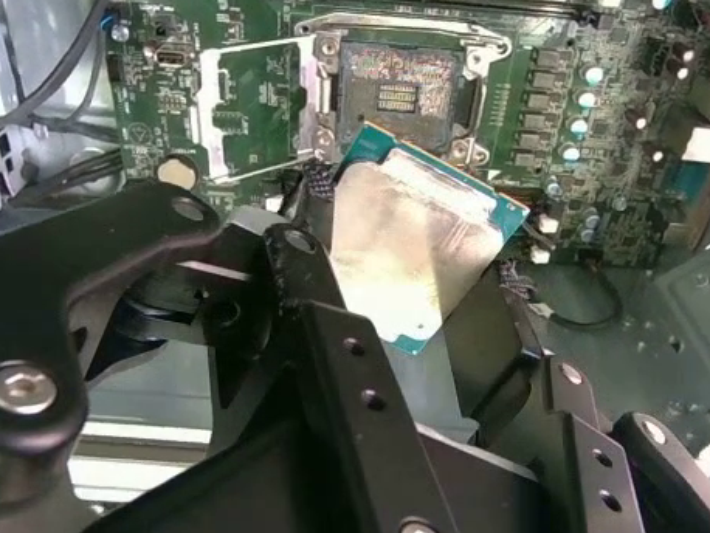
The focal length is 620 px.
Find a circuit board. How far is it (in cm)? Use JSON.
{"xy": [287, 30], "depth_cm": 28.9}
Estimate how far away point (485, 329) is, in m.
0.14
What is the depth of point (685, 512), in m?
0.10
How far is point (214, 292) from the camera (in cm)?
10.5
